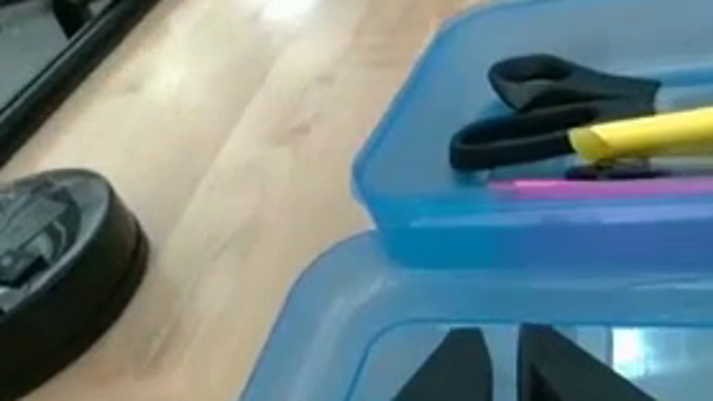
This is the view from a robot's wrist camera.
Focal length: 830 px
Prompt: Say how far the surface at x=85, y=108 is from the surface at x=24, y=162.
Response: 2 inches

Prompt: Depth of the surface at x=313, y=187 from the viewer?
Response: 14 inches

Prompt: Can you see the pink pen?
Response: Yes

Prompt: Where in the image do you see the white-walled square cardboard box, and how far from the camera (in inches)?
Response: Not in this picture

